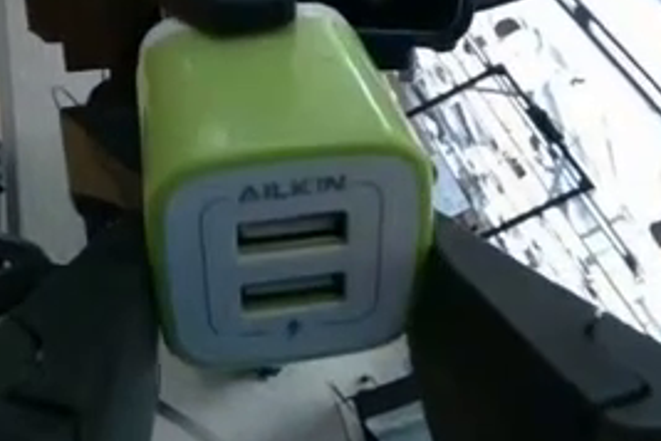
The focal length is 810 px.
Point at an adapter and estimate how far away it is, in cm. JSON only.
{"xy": [285, 167], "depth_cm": 8.5}
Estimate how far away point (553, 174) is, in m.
4.060
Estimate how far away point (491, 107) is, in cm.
414.5
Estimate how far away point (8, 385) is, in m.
0.062
